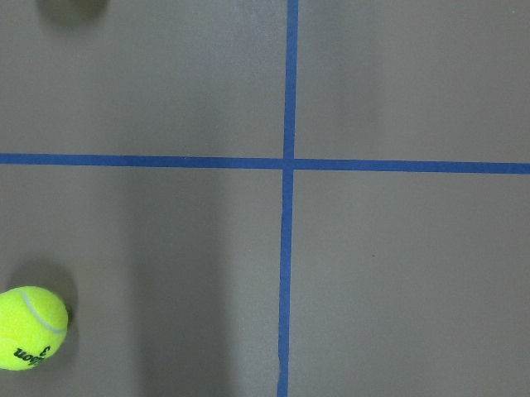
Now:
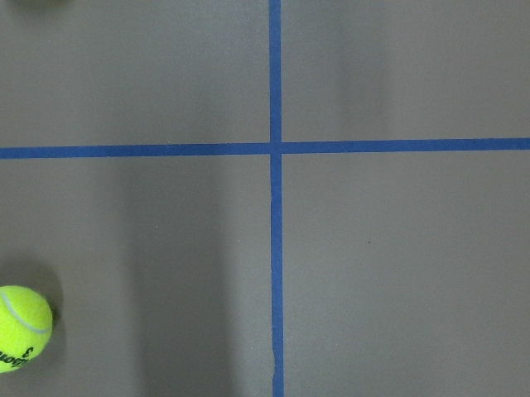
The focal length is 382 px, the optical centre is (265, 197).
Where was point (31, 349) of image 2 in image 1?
[48, 348]
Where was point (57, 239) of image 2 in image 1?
[76, 243]
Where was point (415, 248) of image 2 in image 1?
[416, 263]
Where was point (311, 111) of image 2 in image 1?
[323, 130]
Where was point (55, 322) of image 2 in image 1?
[70, 322]
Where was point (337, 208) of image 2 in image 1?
[344, 222]
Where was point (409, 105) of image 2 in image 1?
[414, 128]
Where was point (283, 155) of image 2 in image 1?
[295, 171]
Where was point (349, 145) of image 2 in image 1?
[357, 163]
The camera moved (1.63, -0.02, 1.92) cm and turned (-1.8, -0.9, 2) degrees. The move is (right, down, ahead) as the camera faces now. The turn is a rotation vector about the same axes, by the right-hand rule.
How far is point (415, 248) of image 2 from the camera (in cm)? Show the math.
Same point in image 1: (416, 263)
Lens distortion: small
With the camera's turn undone = (416, 263) rotated by (1.8, 0.9, -2) degrees = (424, 246)
Parallax in x = 424 - 415 = 9 px, too small to triangulate
Depth ≈ 33.8 cm
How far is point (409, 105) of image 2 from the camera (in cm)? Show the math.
Same point in image 1: (414, 128)
Lens distortion: small
With the camera's turn undone = (414, 128) rotated by (1.8, 0.9, -2) degrees = (419, 110)
Parallax in x = 419 - 409 = 10 px
Pixels from centre = 419 - 265 = 154 px
Depth = (focal length * move right - pixels from centre * move ahead) / parallax = (382 * 1.63 - 154 * 1.92) / 10 = (622.66 - 295.68) / 10 = 326.98 / 10 = 32.7 cm
